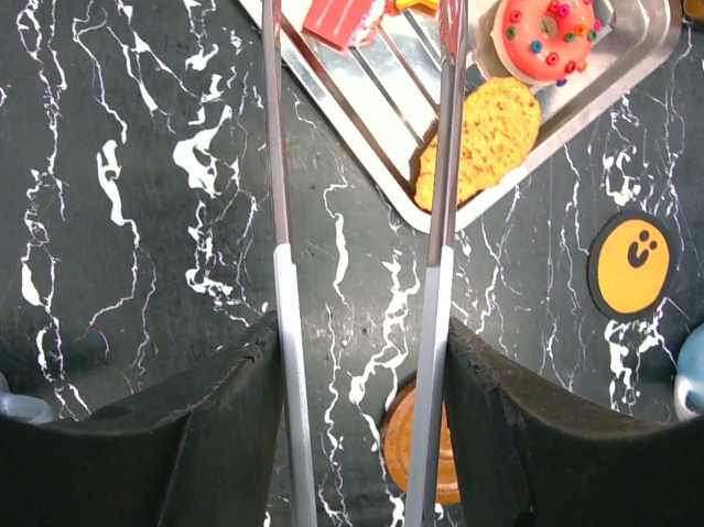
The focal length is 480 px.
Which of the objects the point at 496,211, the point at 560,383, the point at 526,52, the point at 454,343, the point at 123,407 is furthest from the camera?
the point at 560,383

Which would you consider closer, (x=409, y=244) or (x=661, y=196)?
(x=409, y=244)

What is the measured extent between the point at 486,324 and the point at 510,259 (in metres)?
0.05

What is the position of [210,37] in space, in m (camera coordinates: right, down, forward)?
(-0.087, -0.140, 0.299)

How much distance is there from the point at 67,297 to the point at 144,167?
0.318 ft

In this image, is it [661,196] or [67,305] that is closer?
[67,305]

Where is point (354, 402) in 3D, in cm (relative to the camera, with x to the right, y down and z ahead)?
(0.2, 10.3, 35.3)

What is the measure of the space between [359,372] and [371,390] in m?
0.02

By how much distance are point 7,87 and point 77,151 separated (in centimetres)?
5.0

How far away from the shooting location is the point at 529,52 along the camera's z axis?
30.3 cm

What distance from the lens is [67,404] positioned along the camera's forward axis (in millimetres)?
320

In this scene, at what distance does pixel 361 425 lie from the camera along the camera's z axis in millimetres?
357

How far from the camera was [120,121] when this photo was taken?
0.30 meters

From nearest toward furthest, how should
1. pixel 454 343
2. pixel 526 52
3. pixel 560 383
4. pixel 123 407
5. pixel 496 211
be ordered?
pixel 123 407, pixel 454 343, pixel 526 52, pixel 496 211, pixel 560 383

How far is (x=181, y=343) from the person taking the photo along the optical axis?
326 mm

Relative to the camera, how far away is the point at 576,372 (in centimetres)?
38.1

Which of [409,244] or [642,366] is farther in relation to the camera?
[642,366]

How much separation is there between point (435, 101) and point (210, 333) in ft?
0.73

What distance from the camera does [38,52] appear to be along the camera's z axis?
0.936 ft

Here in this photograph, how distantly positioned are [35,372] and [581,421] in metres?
0.35

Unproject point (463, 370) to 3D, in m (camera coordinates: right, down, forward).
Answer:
(0.026, 0.025, 0.108)

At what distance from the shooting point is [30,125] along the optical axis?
0.29 meters

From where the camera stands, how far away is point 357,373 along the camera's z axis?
13.78 inches
